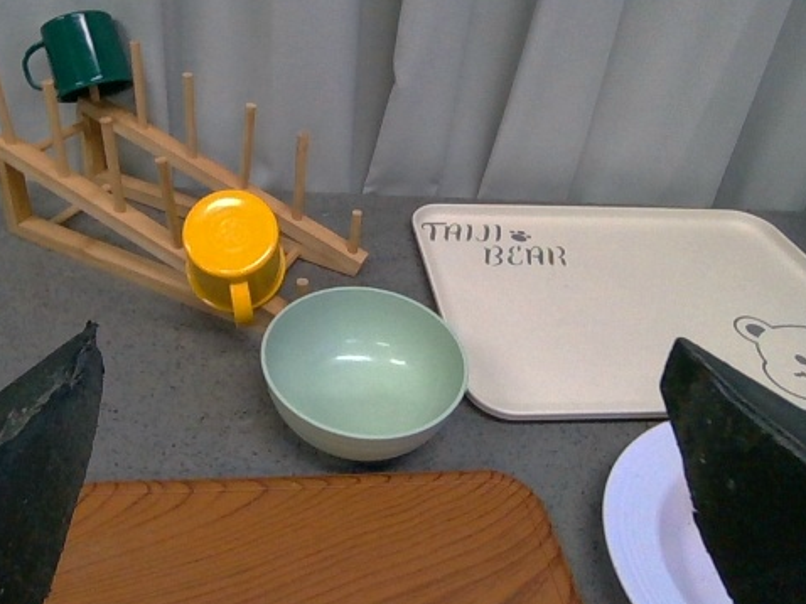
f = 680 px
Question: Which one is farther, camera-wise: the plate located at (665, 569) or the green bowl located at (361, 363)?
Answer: green bowl

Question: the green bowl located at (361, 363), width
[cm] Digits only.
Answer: 13.3

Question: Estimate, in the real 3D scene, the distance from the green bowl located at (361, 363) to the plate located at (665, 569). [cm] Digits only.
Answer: 22.5

